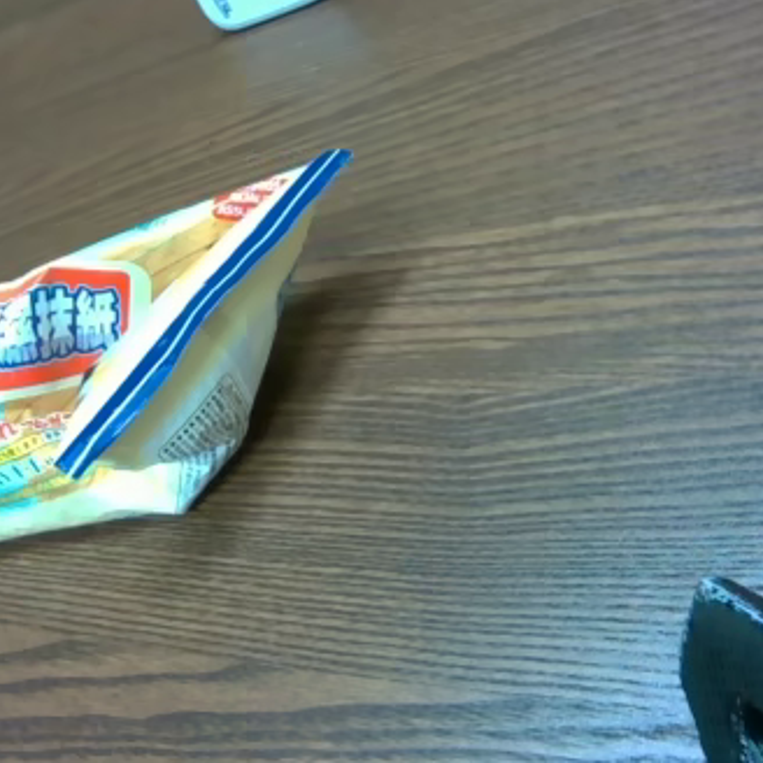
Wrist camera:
1. Determine whether the packet located at (112,347) is positioned to the right of the gripper in the frame. Return JSON.
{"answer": false}
2. find the forward offset of the packet located at (112,347) from the fingertips along the tool axis
In centimeters, please. Return JSON.
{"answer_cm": 15}
